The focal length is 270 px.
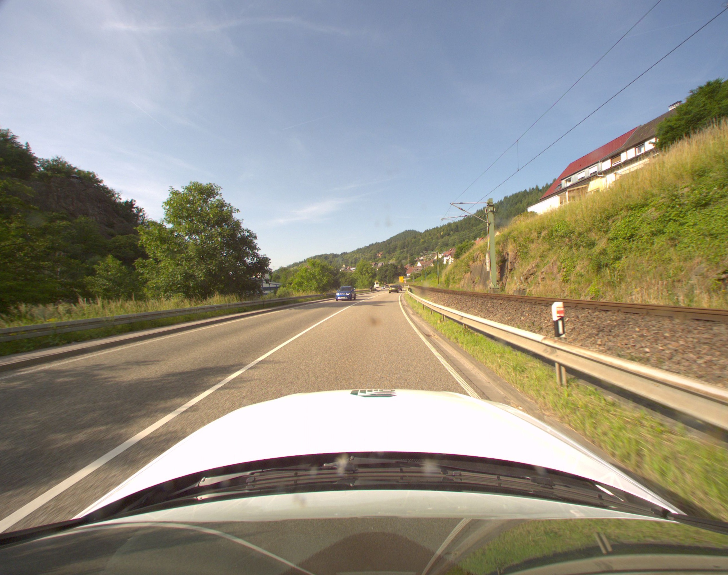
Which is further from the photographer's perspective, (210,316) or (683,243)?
(210,316)

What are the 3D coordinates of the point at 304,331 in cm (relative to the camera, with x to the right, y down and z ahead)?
(-211, 148, 895)

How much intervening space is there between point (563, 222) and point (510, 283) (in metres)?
5.94

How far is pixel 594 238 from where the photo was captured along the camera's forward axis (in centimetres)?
1270

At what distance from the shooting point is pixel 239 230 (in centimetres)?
1796

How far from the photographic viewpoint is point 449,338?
23.7 feet

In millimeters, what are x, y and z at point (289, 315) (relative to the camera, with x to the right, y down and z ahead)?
(-3912, 1467, 13415)

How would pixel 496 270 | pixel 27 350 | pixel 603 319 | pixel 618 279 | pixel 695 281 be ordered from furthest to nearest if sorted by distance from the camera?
pixel 496 270, pixel 618 279, pixel 695 281, pixel 27 350, pixel 603 319

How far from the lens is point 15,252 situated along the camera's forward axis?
19993mm

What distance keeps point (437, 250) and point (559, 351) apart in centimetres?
5513

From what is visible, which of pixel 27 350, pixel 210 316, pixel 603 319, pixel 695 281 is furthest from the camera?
pixel 210 316

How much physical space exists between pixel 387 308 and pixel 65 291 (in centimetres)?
2220

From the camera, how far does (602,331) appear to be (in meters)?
5.16

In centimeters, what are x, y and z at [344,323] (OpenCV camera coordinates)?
(-97, 147, 1076)

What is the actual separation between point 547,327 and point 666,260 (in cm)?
715

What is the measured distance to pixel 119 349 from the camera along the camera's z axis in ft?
20.8

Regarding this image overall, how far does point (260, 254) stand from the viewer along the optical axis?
22.0m

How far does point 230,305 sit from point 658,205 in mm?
19889

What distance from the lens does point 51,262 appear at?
19.9 m

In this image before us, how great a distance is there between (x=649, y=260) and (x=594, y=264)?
185 cm

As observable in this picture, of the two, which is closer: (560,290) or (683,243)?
(683,243)

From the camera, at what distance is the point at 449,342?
6.91 metres

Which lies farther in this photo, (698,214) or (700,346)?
(698,214)
